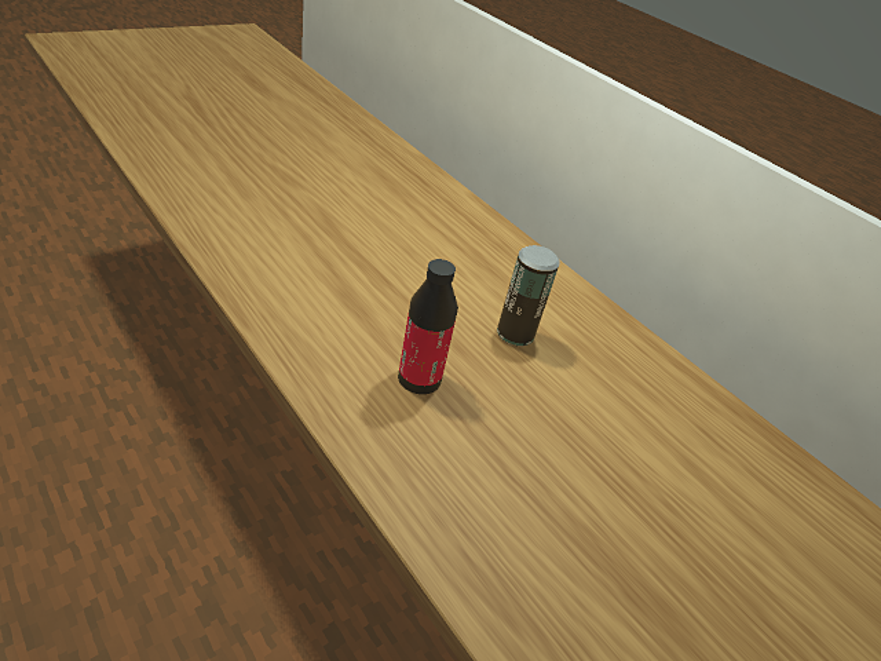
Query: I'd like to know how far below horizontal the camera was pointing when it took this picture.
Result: 40°
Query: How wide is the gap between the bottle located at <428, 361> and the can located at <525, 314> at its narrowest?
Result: 0.114 m
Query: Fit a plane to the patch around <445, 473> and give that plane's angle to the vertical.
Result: 90°
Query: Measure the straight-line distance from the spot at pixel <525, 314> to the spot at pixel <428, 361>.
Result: 0.164 m
